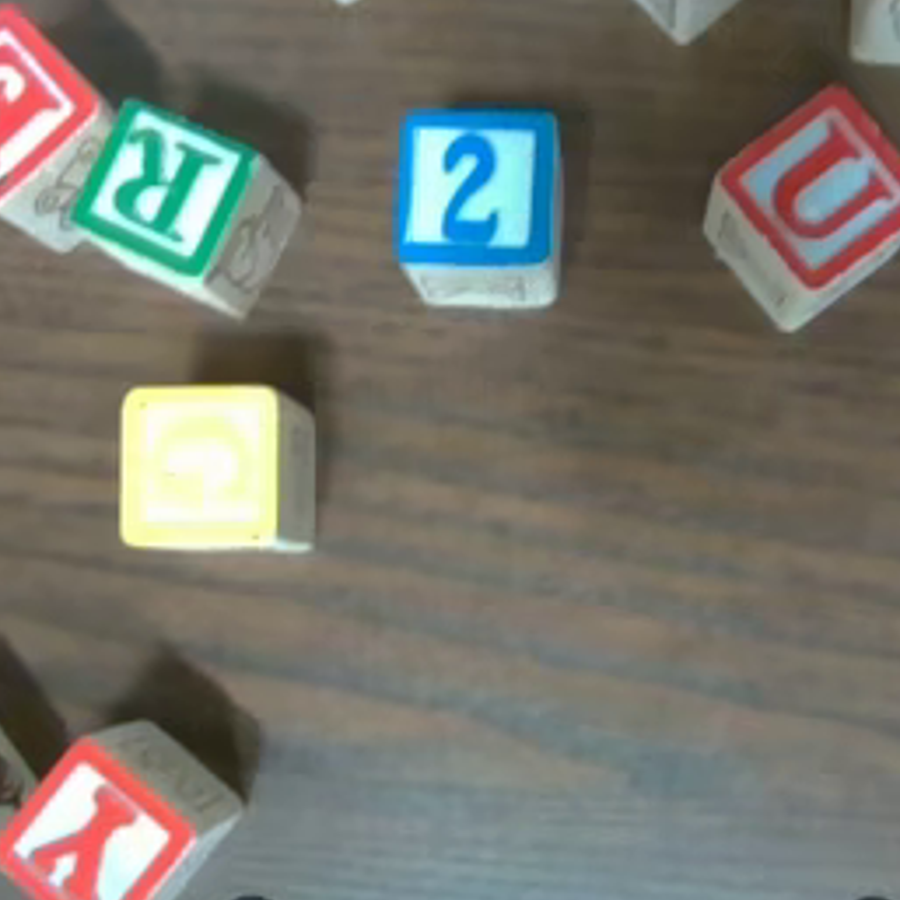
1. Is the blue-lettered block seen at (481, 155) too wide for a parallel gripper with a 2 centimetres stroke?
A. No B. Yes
B
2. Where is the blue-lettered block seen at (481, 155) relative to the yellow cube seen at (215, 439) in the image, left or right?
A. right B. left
A
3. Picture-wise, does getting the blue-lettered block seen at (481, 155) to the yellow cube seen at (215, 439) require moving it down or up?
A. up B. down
B
